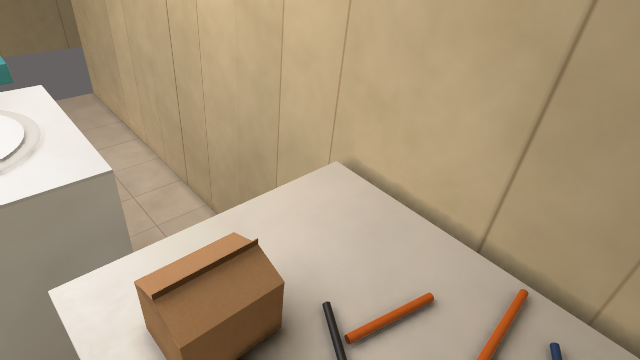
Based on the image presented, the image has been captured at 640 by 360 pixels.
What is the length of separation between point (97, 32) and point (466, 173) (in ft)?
8.896

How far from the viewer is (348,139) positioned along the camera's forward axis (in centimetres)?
127.6

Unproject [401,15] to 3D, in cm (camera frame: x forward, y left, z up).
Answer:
(98.5, -19.8, 40.0)

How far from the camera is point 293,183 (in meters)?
1.174

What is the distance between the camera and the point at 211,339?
2.105ft

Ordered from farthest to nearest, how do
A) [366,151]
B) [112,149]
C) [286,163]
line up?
[112,149] > [286,163] > [366,151]

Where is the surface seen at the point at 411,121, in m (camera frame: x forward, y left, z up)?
(1.073, -0.243, 0.155)

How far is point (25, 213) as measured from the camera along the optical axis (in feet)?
3.319

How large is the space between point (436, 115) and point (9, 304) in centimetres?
124.5

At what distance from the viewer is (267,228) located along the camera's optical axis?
1.012 metres

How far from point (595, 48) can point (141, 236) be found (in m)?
2.043

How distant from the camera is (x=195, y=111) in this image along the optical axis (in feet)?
6.651

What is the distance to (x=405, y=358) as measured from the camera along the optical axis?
2.507 ft

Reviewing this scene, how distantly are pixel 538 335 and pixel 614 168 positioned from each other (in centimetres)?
36.5

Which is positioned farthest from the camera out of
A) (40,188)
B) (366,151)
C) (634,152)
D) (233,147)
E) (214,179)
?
(214,179)

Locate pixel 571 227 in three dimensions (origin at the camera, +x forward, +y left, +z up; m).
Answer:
(0.862, -0.536, -0.101)

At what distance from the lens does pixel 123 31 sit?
2.366m

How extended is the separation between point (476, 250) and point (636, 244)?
1.151ft

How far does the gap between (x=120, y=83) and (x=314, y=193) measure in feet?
7.187

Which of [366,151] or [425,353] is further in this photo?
[366,151]

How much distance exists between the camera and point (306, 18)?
1.226 metres

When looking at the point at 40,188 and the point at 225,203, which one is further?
the point at 225,203
